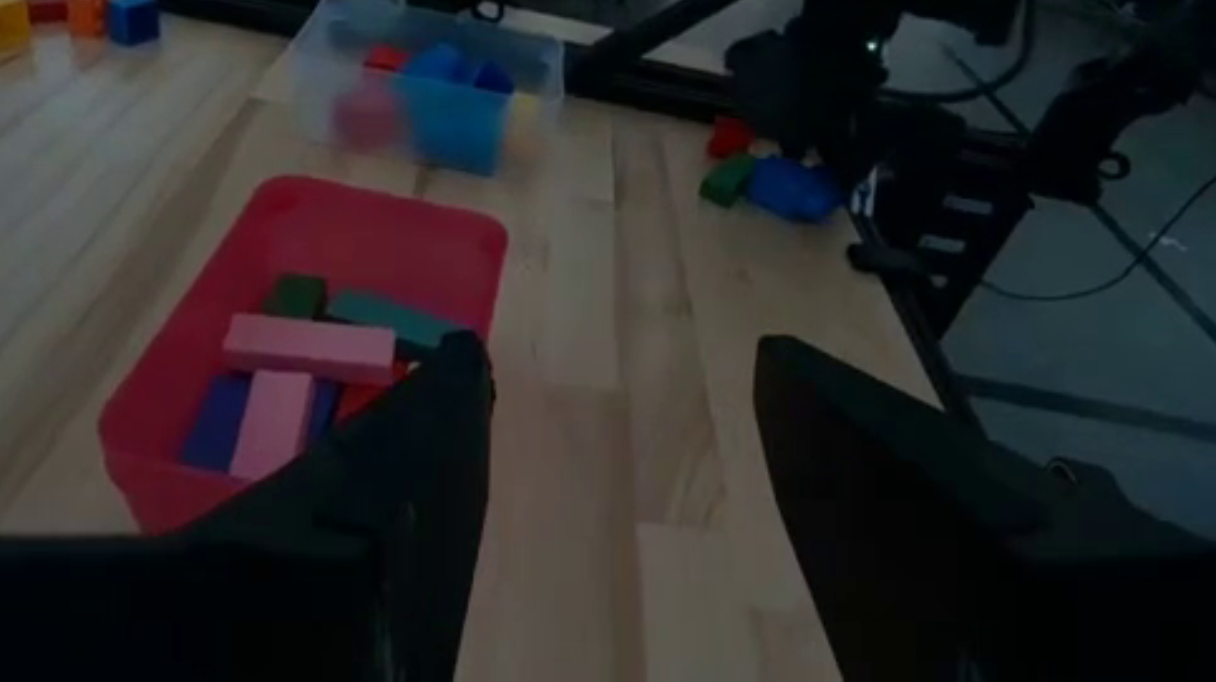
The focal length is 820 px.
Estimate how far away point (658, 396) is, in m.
0.44
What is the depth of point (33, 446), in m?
0.34
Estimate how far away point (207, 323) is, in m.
0.35
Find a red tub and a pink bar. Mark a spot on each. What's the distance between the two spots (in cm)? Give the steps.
Red tub: pixel (411, 250), depth ≈ 43.3 cm
Pink bar: pixel (343, 353), depth ≈ 37.1 cm
Gap in the image plane ≈ 5.0 cm
Depth gap = 43.3 − 37.1 = 6.2 cm
Total distance = √(gap in the image plane² + depth gap²) = √(5.0² + 6.2²) = 8.0 cm
